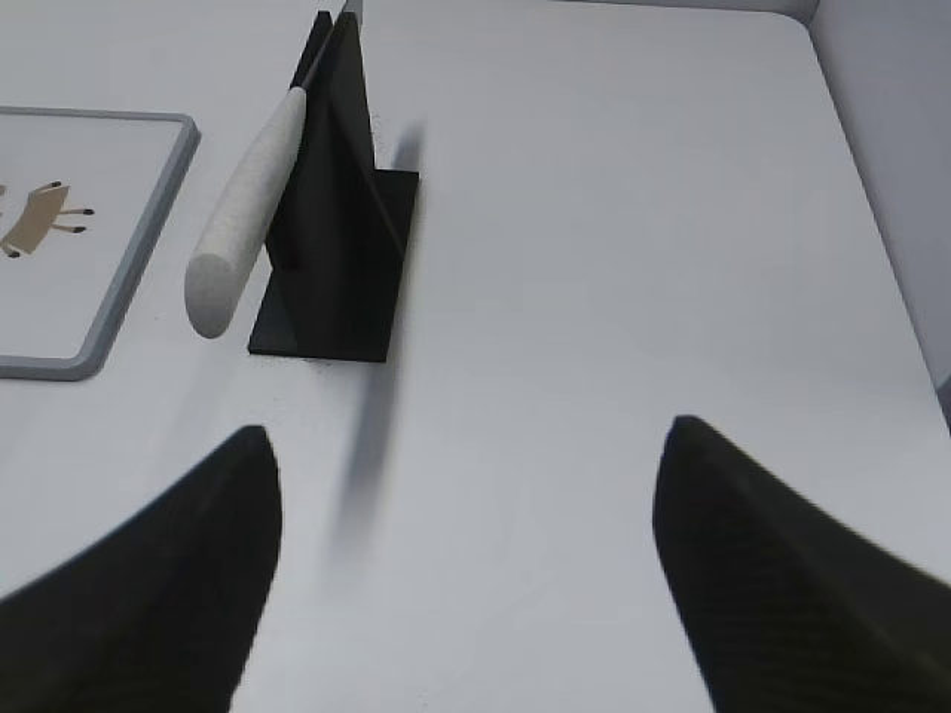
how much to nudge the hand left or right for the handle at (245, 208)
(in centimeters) left by 8.4 centimeters
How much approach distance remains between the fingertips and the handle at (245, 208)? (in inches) 7.0 inches
